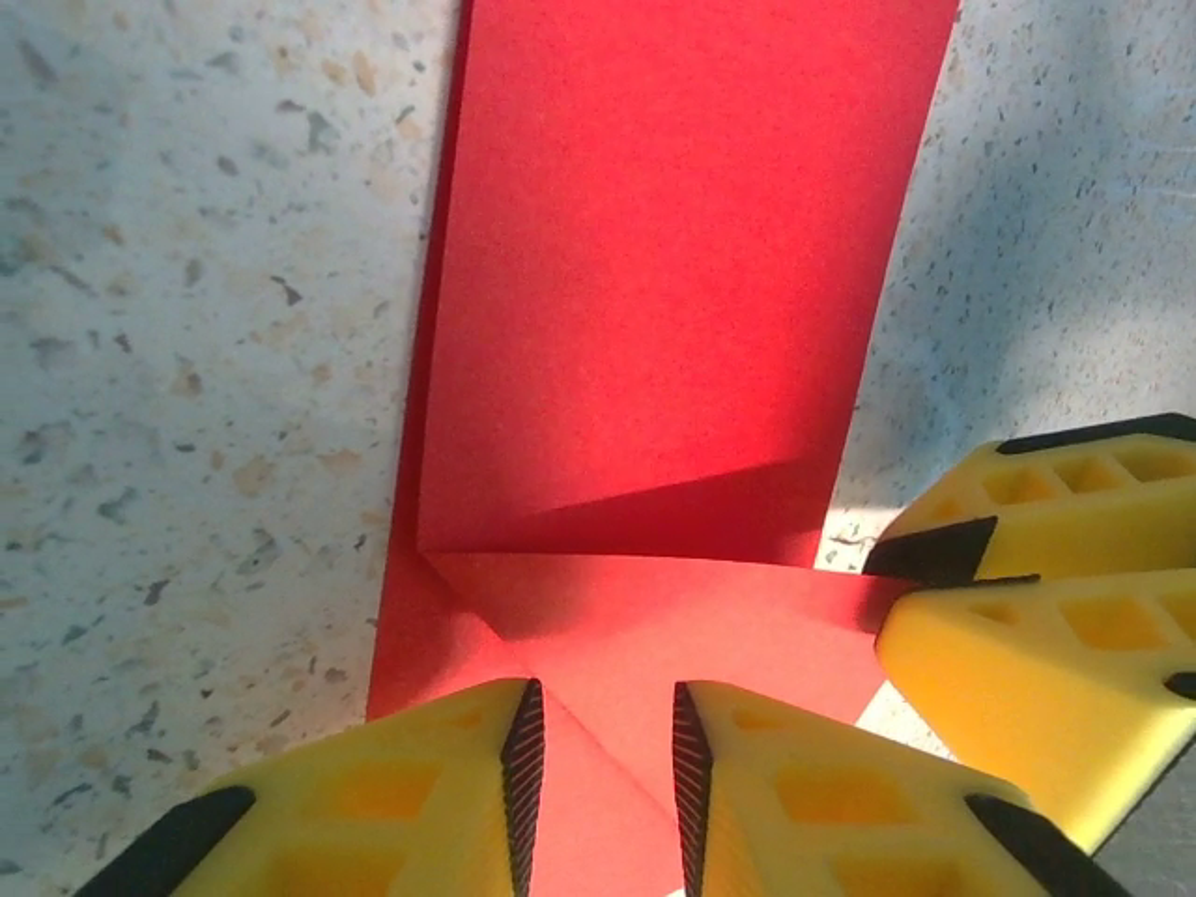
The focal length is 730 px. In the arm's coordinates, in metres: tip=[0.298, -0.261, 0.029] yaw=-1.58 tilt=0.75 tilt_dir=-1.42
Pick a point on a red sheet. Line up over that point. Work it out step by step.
Red sheet: pixel (675, 176)
Going straight down, the gripper lands at: (529, 654)
Offset right in the picture ~ 0.027 m
Offset up in the picture ~ 0.064 m
Picture right, in the arm's axes = (cos(yaw), sin(yaw)) = (cos(-1.58), sin(-1.58)) = (-0.009, -1.000)
Picture up, in the arm's axes = (-sin(yaw), cos(yaw)) = (1.000, -0.009)
Move = offset right * picture right + offset up * picture up = 0.027 * (-0.009, -1.000) + 0.064 * (1.000, -0.009) = (0.064, -0.028) m
Target = tip + move = (0.298, -0.261) + (0.064, -0.028) = (0.362, -0.289) m
Distance to move = sqrt(0.064**2 + (-0.028)**2) = 0.070 m
Lined up before the move (within 0.02 m)? 0.070 >= 0.02, so no
